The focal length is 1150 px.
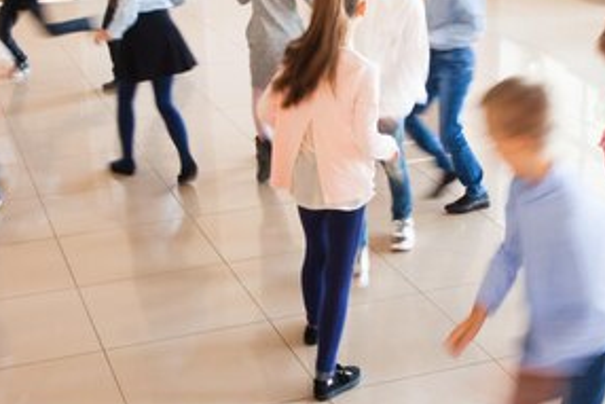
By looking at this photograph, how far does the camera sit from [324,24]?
139 inches

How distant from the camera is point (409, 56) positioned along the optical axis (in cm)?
451

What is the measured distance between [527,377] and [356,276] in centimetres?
207

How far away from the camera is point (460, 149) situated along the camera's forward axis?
5362 millimetres

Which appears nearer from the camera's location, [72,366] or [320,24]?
[320,24]

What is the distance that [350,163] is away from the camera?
3.59 meters

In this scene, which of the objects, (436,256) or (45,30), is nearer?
(436,256)

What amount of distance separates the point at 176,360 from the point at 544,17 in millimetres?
6542

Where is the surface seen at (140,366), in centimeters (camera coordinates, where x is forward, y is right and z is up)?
(414, -57, -58)

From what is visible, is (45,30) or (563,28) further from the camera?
(563,28)

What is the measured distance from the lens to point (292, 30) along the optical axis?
17.7ft

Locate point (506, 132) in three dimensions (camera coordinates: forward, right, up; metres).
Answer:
(2.60, 0.46, 0.16)

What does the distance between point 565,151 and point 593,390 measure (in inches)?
148

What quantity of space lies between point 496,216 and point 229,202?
1.32 m

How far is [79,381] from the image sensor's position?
406 cm

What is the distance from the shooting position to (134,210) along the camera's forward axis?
5.69 metres

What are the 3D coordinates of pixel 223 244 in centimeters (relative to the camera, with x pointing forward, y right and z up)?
(522, -36, -19)

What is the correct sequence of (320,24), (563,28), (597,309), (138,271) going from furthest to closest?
1. (563,28)
2. (138,271)
3. (320,24)
4. (597,309)

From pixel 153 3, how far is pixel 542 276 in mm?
3586

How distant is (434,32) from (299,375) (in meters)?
1.82

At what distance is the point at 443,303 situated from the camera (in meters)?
4.55

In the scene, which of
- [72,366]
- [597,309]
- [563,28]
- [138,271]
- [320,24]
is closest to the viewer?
[597,309]

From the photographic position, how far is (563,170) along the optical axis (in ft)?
8.72
